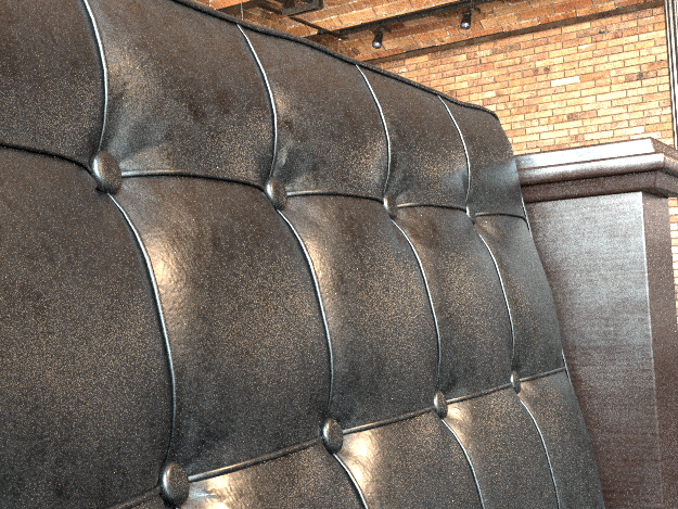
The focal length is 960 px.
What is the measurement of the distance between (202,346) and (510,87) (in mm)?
9744

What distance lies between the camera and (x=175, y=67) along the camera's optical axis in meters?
0.58

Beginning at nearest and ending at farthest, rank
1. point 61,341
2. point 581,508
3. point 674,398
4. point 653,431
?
1. point 61,341
2. point 581,508
3. point 653,431
4. point 674,398

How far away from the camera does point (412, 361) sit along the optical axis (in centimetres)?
74

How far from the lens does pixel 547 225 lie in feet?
3.76

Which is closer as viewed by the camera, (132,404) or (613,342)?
(132,404)

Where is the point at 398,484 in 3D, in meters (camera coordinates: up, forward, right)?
(-0.16, 0.68, 0.04)

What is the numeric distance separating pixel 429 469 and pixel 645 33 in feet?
30.5

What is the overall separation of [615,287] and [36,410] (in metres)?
0.84

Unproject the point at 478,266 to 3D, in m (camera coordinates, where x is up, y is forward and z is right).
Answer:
(-0.01, 0.91, 0.13)

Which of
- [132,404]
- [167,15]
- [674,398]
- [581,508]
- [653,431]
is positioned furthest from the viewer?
[674,398]

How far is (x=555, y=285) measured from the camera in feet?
3.74

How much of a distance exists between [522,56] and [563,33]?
1.52 feet

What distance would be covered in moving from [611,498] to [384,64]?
982 cm

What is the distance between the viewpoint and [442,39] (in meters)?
9.85

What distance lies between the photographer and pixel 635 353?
1.09 meters

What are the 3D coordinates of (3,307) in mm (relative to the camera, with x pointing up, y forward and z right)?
(-22, 389, -138)

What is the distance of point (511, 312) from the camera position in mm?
973

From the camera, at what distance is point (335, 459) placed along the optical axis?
66 centimetres

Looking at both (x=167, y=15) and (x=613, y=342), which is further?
(x=613, y=342)

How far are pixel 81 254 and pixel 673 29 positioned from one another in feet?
16.9

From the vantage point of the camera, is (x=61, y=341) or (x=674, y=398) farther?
(x=674, y=398)

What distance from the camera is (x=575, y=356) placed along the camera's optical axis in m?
1.13
